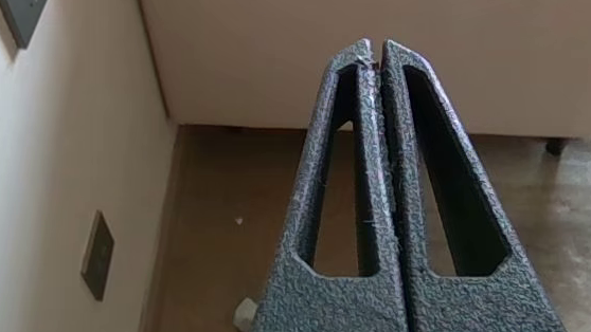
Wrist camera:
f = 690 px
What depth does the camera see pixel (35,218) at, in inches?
26.2 in

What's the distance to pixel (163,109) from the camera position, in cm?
121.3 cm

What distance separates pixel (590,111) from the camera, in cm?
117.1 cm

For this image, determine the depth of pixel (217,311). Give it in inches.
48.0 in

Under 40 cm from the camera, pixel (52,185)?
No

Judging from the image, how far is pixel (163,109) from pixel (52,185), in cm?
52.4 cm

